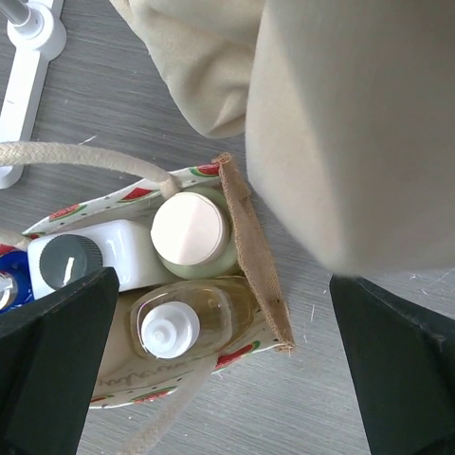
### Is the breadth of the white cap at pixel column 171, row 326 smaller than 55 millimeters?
Yes.

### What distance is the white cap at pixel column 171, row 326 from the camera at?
Roughly 20.5 centimeters from the viewpoint.

